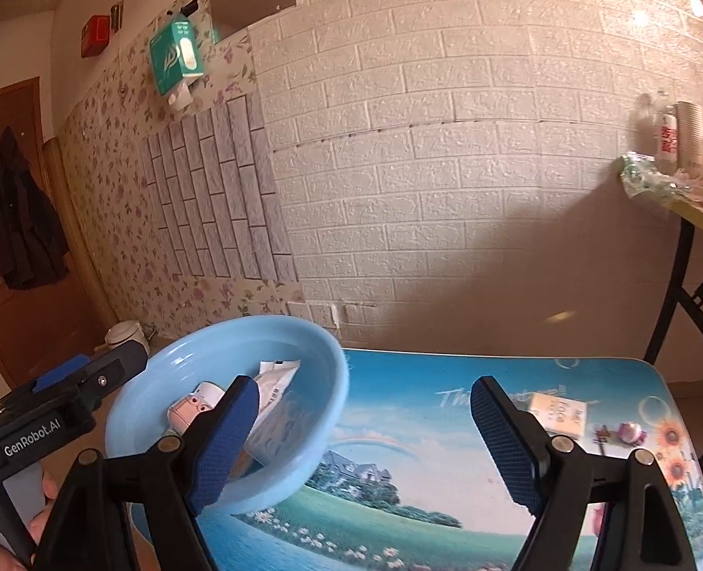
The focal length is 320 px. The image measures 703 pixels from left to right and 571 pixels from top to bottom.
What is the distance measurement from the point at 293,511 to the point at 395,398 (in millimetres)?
171

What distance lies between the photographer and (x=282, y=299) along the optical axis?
1050mm

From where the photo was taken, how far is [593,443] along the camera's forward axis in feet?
0.71

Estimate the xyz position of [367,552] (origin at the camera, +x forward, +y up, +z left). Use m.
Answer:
(0.184, -0.210, -0.010)

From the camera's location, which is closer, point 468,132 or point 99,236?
point 468,132

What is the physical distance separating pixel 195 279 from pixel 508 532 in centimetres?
129.0

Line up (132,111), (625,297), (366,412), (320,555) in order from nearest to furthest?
(320,555) → (366,412) → (625,297) → (132,111)

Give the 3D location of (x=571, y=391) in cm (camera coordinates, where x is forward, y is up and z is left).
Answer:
(28.7, -12.2, -25.2)

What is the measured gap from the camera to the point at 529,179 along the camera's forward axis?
60.7cm

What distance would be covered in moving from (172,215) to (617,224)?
1.43m

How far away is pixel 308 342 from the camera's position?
0.33 meters

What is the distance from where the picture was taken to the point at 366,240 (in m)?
0.83

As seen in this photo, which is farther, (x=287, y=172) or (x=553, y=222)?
(x=287, y=172)

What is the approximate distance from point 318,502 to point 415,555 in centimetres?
10.0

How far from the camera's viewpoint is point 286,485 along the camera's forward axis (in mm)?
205

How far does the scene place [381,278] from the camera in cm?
87.1

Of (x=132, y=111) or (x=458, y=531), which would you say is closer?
(x=458, y=531)

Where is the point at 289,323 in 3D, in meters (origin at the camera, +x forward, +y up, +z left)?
(0.354, -0.043, 0.070)

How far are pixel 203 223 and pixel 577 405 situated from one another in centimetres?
113.8

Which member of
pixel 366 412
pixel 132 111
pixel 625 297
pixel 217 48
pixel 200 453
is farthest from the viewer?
pixel 132 111

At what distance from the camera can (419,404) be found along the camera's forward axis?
33.0 centimetres

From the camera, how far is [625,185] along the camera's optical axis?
39.5 cm

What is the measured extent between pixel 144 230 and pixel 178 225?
0.916ft
